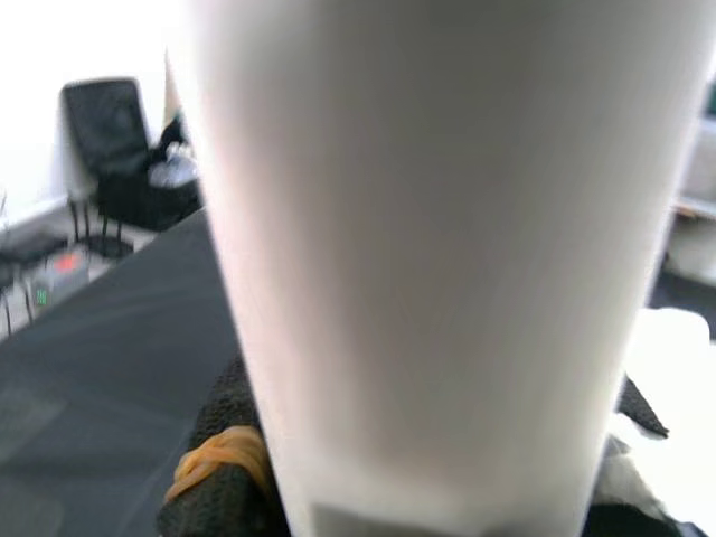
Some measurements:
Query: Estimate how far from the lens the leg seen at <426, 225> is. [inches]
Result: ~1.8 inches
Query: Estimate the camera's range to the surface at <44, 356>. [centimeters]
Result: ~26.1 centimeters
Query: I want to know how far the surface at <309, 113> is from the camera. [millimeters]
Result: ~44 millimeters
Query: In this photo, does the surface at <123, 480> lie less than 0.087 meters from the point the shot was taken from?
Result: no
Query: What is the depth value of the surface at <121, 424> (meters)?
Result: ~0.237 meters
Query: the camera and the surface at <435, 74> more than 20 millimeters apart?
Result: yes
